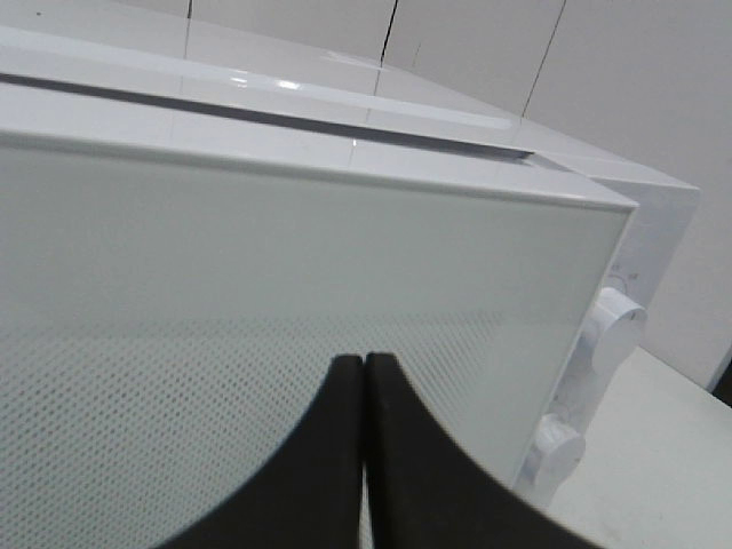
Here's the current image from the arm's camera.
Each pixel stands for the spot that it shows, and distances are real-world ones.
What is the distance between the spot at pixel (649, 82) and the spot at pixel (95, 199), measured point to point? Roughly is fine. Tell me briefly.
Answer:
Just about 67 centimeters.
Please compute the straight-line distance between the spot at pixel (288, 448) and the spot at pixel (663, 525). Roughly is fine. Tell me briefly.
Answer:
About 43 centimeters.
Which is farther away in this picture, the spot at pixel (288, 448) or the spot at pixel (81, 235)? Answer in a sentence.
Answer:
The spot at pixel (81, 235) is further away.
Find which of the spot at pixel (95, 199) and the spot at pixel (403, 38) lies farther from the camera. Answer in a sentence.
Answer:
The spot at pixel (403, 38) sits farther back.
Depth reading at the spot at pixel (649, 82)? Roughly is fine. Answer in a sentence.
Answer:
The camera is 64 centimeters from the spot at pixel (649, 82).
